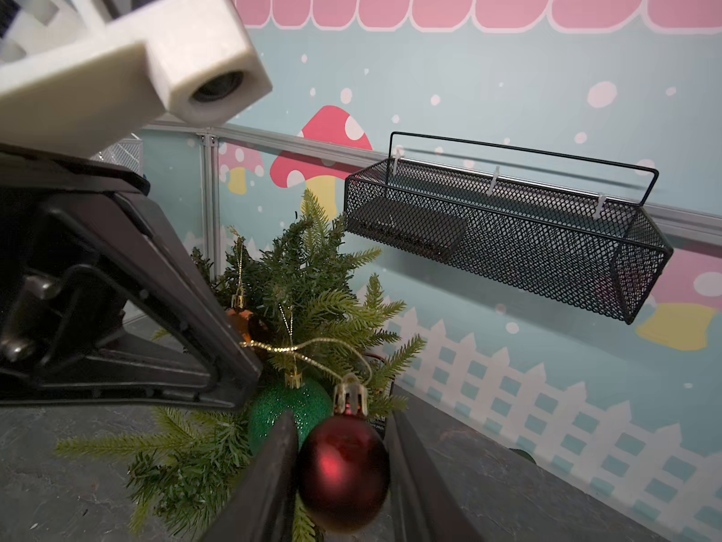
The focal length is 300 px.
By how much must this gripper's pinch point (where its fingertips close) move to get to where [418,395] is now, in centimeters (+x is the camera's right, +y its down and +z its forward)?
(13.5, 21.7, 61.4)

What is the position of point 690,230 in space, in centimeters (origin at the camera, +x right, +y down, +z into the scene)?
(42.7, -4.9, 41.8)

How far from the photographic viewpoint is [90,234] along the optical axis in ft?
0.274

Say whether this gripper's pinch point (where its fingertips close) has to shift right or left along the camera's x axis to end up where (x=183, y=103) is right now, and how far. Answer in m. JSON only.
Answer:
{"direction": "left", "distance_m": 0.048}

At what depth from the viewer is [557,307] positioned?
0.540 m

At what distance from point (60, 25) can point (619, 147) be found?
0.579 m

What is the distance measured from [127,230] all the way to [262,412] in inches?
5.36

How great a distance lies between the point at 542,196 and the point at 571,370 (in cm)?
29.7

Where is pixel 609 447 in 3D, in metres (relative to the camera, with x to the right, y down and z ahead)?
(0.431, 0.286, 0.563)

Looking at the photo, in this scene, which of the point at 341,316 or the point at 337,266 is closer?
the point at 341,316

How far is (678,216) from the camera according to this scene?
42.3cm

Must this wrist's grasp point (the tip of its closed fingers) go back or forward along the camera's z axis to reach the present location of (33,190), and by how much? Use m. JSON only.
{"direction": "back", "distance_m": 0.021}

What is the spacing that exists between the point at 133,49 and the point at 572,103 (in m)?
0.549

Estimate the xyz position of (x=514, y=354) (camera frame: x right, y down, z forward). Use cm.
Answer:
(28.6, 14.5, 59.3)

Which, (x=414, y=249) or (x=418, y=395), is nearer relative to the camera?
(x=414, y=249)

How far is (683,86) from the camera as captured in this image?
1.303 feet

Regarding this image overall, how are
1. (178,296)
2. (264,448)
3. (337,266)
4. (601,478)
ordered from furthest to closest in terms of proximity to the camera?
(601,478) → (337,266) → (178,296) → (264,448)

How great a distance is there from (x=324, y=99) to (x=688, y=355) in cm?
73.4

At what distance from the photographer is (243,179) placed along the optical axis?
78.9 cm

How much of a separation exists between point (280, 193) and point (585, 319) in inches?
26.27

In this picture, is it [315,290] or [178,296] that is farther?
[315,290]

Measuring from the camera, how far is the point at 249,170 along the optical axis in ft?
2.526

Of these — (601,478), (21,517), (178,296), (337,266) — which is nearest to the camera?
(178,296)

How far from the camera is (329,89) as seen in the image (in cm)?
61.2

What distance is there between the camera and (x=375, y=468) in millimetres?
79

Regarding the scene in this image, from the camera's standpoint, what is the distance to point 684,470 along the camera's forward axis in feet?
1.707

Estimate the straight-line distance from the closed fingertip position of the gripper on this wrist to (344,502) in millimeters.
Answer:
23
